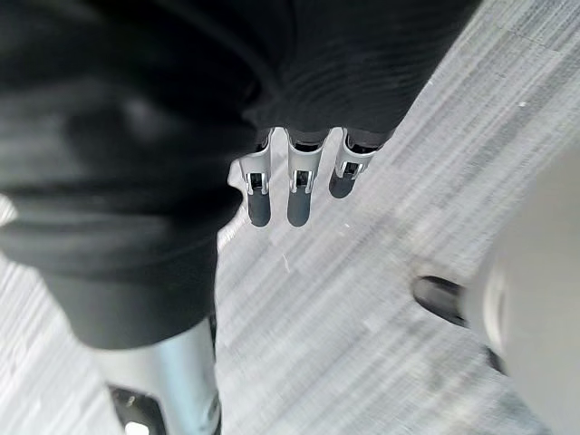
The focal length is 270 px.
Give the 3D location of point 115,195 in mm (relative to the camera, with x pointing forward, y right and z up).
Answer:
(43, -26, 5)

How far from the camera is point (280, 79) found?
5.4 centimetres

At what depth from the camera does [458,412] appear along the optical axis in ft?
1.555

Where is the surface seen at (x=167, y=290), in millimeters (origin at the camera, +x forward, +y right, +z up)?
(55, -23, -13)

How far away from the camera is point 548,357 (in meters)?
0.146

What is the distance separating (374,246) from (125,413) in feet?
1.745

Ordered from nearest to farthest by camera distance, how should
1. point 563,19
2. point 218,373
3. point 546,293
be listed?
point 546,293 < point 563,19 < point 218,373

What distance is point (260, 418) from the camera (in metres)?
0.614

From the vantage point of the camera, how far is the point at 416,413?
0.497 meters

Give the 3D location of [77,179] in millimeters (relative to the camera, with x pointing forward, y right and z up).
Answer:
(40, -30, 7)

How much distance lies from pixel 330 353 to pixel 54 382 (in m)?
1.127

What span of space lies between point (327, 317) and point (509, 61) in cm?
58.8

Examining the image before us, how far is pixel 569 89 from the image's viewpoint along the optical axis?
44.2cm

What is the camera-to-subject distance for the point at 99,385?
34.54 inches

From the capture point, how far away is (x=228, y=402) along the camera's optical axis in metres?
0.655

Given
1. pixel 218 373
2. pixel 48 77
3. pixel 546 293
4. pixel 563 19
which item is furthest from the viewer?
pixel 218 373

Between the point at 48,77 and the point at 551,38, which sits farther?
the point at 551,38

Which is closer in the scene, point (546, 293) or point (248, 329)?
point (546, 293)

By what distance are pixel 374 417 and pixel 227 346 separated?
356 mm

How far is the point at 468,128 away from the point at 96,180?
615mm

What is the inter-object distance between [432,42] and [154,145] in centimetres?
5.9

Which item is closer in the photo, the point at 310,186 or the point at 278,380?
the point at 310,186

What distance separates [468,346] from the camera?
18.72 inches
